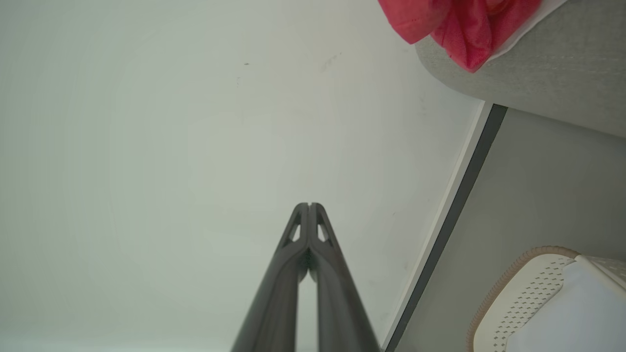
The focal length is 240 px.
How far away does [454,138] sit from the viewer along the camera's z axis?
0.564m

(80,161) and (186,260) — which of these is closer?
(80,161)

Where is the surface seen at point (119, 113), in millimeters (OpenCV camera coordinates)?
(-419, -178, 504)

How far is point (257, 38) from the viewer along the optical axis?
0.452m

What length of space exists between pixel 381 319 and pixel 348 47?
859 mm

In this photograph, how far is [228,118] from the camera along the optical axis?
51.9cm

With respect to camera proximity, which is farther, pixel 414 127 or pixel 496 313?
pixel 414 127

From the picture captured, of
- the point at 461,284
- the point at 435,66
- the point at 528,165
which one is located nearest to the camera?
the point at 435,66

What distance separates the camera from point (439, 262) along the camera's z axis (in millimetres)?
753

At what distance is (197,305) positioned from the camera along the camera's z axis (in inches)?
31.14

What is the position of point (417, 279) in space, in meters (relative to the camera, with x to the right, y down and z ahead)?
(0.341, 0.273, 0.766)

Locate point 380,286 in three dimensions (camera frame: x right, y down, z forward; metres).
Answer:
(0.224, 0.299, 0.779)

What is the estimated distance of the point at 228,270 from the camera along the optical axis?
0.723m

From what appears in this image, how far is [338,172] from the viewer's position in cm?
58.9

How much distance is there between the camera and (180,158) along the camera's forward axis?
1.827ft

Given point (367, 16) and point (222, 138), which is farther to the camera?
point (222, 138)

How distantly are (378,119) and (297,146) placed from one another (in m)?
0.193

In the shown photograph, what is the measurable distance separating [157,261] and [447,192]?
84.9 centimetres

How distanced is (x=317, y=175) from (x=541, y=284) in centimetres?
45.8

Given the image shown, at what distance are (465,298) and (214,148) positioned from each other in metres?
0.760

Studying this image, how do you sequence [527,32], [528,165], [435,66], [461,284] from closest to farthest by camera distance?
[527,32], [435,66], [528,165], [461,284]

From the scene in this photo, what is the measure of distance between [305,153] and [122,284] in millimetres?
718

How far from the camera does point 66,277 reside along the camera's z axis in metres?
0.710
